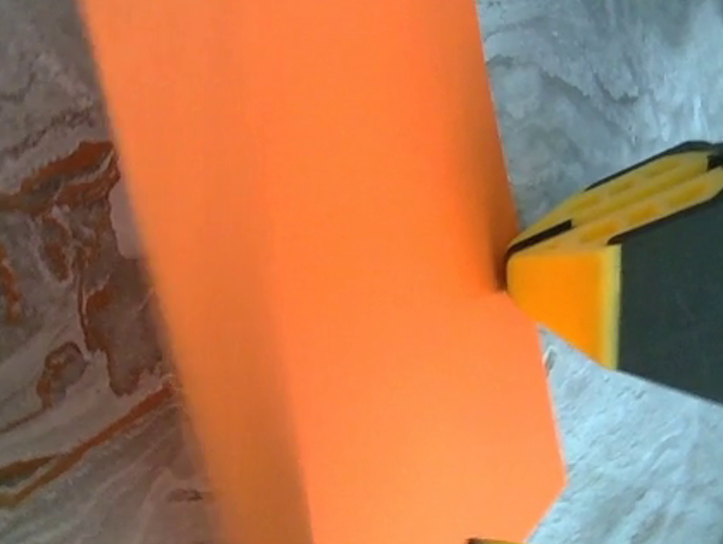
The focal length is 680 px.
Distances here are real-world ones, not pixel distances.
> Tell me the distance between point (292,420) and point (50,251).
0.057m
> What's the depth of point (182,494) in this frame?
0.125m
> If I'm looking through this camera, how far away is point (282,420)?
0.137m
> Point (292,420) is how far from the camera?
0.138m
> Measure how much further back point (497,78) is relative to point (152,213).
0.086m
